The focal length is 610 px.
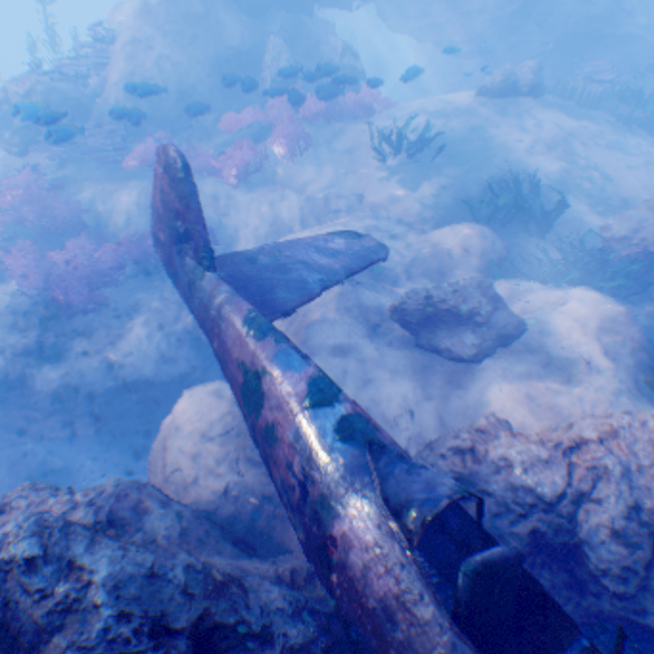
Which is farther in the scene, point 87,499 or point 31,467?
point 31,467

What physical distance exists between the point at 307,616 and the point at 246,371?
228 centimetres

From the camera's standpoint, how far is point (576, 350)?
26.0ft

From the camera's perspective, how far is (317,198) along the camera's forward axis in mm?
14368

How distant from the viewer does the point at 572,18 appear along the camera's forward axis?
2108 centimetres

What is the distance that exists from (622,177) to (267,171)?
840cm

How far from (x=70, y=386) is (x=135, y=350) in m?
1.45

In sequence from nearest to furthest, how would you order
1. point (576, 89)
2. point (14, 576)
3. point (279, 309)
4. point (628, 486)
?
1. point (14, 576)
2. point (628, 486)
3. point (279, 309)
4. point (576, 89)

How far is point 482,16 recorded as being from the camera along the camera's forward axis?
861 inches

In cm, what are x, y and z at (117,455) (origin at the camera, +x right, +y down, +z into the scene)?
(-521, 308, 1545)

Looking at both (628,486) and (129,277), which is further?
(129,277)

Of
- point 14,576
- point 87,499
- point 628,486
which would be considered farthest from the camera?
point 87,499

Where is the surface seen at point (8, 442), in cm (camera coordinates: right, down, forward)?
(-662, 231, 1281)

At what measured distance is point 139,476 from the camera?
16487mm

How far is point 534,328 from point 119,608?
6.72 metres

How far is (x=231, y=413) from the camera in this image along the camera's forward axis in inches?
276

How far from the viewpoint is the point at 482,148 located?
14.5 meters

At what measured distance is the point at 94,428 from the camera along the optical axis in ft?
41.7

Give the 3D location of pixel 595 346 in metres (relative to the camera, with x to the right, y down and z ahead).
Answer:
(3.34, 0.18, 7.87)

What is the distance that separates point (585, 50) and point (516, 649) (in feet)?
74.3

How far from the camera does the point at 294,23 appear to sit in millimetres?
20627

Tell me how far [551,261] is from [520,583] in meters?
7.60
